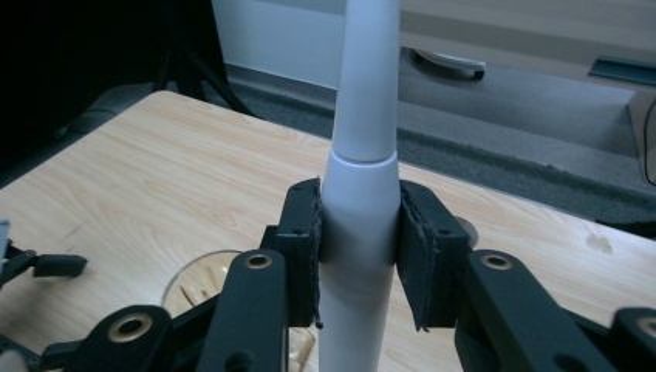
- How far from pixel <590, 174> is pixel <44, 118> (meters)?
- 2.09 metres
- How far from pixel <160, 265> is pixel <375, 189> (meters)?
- 0.35 metres
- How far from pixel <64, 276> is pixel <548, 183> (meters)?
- 1.42 metres
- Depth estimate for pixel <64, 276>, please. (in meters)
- 0.34 metres
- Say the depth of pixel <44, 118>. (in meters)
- 1.28 metres
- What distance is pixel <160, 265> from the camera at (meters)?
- 0.36 metres
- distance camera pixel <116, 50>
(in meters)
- 1.42 metres
